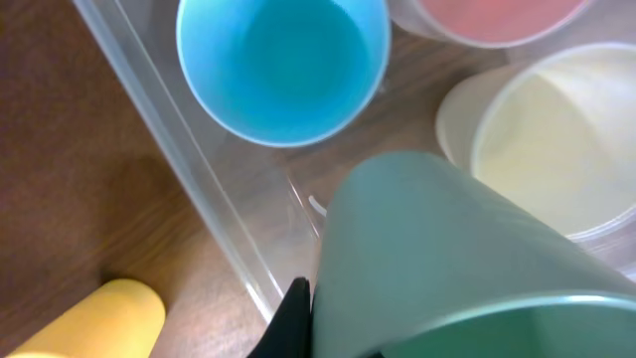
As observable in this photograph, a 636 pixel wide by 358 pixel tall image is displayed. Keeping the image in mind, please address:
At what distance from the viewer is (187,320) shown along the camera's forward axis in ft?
0.872

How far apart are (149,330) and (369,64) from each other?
236 mm

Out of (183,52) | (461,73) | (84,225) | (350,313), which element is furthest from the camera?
(84,225)

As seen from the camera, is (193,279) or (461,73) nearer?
(461,73)

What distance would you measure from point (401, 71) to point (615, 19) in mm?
121

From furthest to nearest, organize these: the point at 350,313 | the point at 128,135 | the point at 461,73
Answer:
the point at 128,135
the point at 461,73
the point at 350,313

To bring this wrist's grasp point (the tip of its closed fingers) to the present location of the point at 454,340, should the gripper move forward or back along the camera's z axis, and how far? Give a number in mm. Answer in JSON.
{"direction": "forward", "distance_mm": 32}

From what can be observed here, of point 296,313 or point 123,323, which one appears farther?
point 123,323

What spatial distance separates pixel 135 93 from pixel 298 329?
8.08 inches

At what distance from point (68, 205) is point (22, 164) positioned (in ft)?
0.134

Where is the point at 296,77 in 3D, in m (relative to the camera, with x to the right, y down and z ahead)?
(-0.014, -0.063, 0.198)

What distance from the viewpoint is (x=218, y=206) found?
23.2cm

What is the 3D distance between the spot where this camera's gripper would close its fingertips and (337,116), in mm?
71

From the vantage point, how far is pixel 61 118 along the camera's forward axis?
8.58 inches

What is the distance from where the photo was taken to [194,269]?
250 mm

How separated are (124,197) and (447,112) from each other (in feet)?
0.743

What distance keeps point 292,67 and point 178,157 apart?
100mm

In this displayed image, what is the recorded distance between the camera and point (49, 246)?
250 mm

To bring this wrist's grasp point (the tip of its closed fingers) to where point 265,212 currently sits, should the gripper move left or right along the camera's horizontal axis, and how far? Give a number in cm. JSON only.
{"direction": "left", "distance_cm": 3.8}

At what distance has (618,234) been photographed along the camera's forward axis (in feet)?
0.729

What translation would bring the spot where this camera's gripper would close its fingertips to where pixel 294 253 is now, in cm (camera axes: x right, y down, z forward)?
(-1.8, 2.1, 14.5)

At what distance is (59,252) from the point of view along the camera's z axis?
251 millimetres

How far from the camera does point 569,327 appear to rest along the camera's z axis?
0.095 metres

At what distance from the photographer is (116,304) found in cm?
22.4

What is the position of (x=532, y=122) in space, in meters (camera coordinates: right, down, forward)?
(0.134, -0.036, 0.201)

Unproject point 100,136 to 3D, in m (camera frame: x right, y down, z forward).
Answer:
(-0.151, -0.030, 0.220)

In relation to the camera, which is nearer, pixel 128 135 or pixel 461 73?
pixel 461 73
